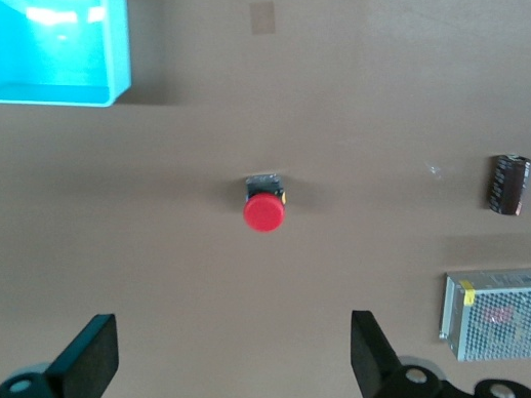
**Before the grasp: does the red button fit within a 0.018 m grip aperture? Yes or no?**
No.

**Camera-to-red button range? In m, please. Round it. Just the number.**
0.38

